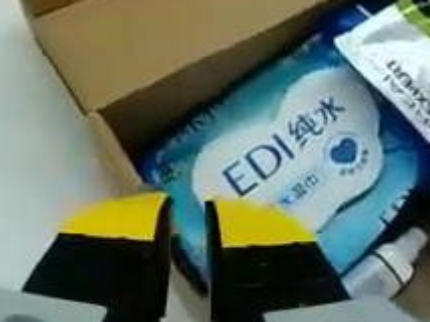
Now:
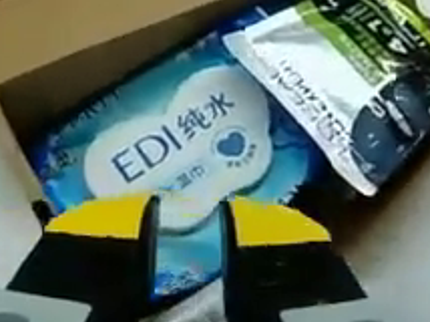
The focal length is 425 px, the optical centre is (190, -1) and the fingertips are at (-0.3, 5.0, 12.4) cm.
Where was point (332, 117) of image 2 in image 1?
out of view
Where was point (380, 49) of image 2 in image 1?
out of view
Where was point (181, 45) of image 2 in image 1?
[285, 49]
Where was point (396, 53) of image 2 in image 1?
out of view
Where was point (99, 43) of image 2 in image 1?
[212, 53]
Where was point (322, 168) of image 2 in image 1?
out of view
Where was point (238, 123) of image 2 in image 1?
[349, 129]
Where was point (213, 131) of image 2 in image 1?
[325, 138]
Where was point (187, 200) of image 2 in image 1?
[304, 211]
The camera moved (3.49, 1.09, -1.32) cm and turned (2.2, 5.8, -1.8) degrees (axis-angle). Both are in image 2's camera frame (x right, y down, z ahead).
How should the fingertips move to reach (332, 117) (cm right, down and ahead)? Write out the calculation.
In image 1: out of view, so can't triangulate
Depth ≈ 21.5 cm
Right of the camera ≈ 7.7 cm
Down from the camera ≈ 6.3 cm
Offset = (right, down, depth) - fingertips = (7.7, 6.3, 21.5) - (-0.3, 5.0, 12.4) = (8.0, 1.3, 9.1) cm
If I closed now, would that point be between the fingertips? no
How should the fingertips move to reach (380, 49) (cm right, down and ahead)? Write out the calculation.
In image 1: out of view, so can't triangulate
Depth ≈ 25.6 cm
Right of the camera ≈ 12.4 cm
Down from the camera ≈ 3.2 cm
Offset = (right, down, depth) - fingertips = (12.4, 3.2, 25.6) - (-0.3, 5.0, 12.4) = (12.7, -1.8, 13.2) cm
If I closed now, would that point be between the fingertips? no
